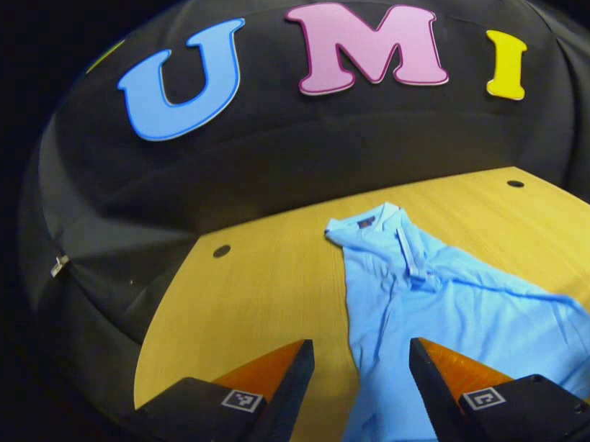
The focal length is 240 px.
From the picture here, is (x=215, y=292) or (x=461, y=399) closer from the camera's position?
(x=461, y=399)

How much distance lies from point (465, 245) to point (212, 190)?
591 mm

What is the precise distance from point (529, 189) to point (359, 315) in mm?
572

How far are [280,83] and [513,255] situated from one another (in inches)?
22.36

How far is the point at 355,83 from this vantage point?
404 mm

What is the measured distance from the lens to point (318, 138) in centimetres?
49.7

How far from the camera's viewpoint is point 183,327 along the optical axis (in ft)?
1.226

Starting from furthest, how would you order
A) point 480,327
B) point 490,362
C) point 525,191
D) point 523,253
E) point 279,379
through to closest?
point 525,191
point 523,253
point 480,327
point 490,362
point 279,379

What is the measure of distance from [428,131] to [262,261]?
1.681 feet

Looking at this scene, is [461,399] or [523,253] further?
[523,253]

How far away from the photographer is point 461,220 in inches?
14.11

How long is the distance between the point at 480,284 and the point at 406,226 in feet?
0.607

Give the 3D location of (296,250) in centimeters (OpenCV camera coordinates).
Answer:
(0.2, 6.7, 46.0)

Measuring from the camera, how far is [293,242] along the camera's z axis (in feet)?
1.640

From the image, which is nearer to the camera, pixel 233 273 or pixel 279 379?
pixel 279 379

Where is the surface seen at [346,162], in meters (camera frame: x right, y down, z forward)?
(0.120, -0.165, 0.538)

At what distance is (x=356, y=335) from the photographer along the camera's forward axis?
23.3cm

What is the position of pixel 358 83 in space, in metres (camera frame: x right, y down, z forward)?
(0.109, -0.340, 0.404)

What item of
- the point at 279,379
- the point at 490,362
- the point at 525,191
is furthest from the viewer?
the point at 525,191

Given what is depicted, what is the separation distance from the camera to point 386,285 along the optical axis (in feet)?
0.912

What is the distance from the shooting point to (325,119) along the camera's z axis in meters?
0.464

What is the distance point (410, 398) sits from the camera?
0.136 m

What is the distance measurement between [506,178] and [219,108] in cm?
76.7
